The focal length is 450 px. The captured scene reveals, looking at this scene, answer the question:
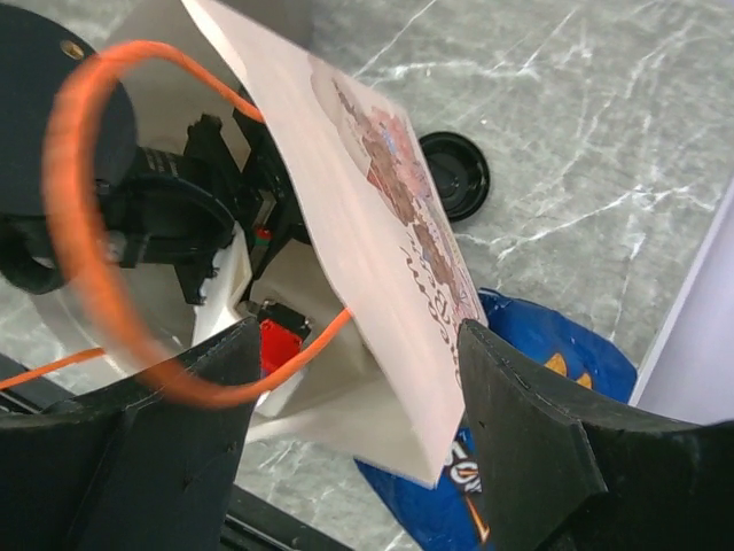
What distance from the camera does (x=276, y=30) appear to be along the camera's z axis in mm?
389

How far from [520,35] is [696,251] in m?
0.300

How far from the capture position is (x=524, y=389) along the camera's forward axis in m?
0.087

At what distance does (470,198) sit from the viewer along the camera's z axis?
0.450m

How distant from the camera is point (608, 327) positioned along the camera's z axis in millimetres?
464

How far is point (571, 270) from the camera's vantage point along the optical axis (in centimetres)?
46.5

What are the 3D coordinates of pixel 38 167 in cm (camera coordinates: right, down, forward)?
(-8.9, -2.8, 11.7)

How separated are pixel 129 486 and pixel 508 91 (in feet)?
1.629

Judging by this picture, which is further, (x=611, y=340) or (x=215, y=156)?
(x=611, y=340)

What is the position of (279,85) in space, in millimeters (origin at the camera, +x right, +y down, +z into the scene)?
(-41, -80, 191)

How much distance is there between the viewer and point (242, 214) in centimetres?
21.3

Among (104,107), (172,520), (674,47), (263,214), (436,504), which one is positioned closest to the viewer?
(172,520)

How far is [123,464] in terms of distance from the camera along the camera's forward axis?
0.068m

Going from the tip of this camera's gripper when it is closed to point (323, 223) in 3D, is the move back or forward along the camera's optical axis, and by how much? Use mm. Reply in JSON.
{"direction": "forward", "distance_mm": 35}

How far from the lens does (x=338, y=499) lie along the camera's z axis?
0.428 metres

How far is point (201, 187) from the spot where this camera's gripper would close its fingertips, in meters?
0.116

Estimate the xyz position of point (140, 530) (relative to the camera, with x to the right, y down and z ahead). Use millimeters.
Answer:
(-40, 44, 77)

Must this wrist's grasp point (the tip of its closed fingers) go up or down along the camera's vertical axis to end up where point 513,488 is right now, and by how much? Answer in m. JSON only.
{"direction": "down", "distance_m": 0.024}

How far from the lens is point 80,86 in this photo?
126 mm

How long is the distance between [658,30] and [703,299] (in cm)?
29.9

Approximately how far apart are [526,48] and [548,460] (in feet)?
1.667

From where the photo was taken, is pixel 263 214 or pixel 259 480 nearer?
pixel 263 214

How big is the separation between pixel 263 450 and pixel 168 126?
29.9cm

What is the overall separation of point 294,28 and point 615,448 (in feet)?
1.443

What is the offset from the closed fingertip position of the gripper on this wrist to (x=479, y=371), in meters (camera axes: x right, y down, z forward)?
(0.033, 0.007, -0.030)

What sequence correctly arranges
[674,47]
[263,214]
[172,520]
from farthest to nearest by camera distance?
[674,47], [263,214], [172,520]
